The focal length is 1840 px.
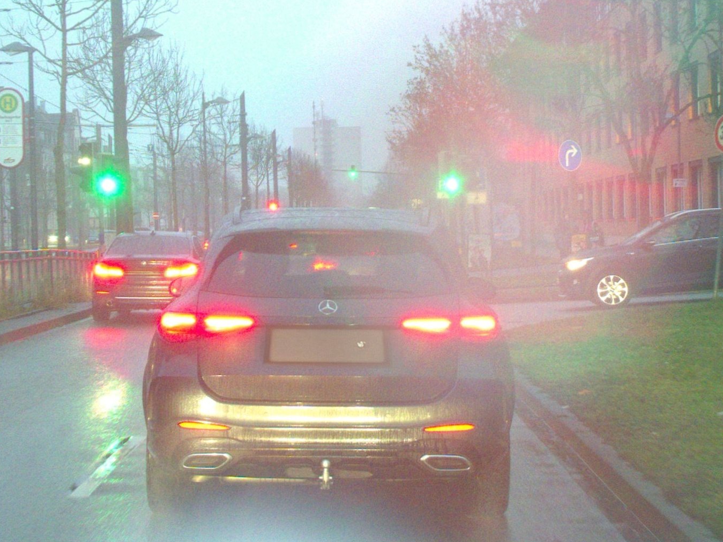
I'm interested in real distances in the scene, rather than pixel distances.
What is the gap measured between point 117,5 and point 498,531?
3046 centimetres

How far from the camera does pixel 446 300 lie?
331 inches

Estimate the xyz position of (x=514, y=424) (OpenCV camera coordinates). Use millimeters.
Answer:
(704, 704, 8462)

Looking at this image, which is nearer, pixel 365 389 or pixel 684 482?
pixel 365 389

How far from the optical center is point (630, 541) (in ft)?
26.9

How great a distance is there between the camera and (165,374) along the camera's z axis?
8.41 m

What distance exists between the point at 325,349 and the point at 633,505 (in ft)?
5.14

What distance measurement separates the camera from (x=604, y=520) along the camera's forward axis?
27.3ft

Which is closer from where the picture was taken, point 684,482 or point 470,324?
point 470,324

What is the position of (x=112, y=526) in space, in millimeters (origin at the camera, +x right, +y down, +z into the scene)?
(-1128, 1153, 8329)

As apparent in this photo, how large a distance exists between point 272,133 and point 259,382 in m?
1.14

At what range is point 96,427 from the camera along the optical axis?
27.2 feet

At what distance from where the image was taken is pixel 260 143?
27.5 ft

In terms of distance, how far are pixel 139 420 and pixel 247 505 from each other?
0.63 meters

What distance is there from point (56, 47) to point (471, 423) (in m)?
31.0

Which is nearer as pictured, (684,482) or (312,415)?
(312,415)

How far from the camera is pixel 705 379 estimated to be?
609 inches

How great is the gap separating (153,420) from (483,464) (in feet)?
4.98

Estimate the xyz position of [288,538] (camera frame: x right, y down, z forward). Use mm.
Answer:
(-332, 1203, 8312)

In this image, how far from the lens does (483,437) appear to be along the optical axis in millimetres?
8313

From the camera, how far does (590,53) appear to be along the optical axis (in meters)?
35.2
